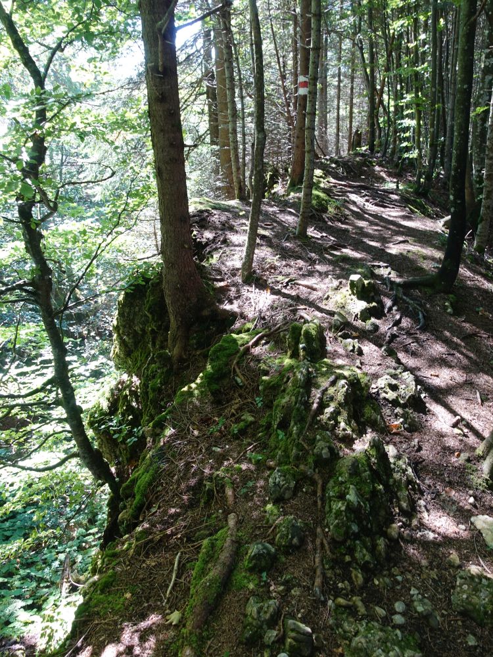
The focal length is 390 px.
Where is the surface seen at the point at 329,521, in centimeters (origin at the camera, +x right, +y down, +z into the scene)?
(63, 147, 296)

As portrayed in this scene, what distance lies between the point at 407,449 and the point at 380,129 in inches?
858

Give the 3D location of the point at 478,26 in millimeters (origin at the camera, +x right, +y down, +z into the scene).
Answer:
(11868, -15470, 19844)

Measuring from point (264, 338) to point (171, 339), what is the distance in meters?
1.56

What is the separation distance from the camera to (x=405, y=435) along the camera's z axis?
12.6ft

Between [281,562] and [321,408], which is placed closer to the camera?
[281,562]

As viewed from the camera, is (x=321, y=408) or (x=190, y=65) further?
(x=190, y=65)

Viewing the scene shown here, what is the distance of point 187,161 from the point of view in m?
14.5

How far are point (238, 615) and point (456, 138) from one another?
6052mm

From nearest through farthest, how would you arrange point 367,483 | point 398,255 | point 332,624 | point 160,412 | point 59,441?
1. point 332,624
2. point 367,483
3. point 160,412
4. point 398,255
5. point 59,441

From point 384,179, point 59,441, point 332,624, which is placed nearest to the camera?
point 332,624

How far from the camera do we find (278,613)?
248 cm

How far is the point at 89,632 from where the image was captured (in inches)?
111

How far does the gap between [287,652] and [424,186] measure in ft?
43.7

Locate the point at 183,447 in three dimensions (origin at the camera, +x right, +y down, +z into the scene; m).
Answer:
(-0.69, 1.29, 4.20)

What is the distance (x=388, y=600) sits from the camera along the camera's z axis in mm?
2574

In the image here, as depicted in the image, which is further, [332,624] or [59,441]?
[59,441]

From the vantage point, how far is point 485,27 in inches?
483

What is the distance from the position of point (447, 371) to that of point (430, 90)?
11379mm

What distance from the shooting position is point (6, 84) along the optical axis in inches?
145

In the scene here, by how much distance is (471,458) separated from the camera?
3.61 meters

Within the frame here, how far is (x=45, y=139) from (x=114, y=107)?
6.57 meters

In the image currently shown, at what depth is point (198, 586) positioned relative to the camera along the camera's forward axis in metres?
2.76
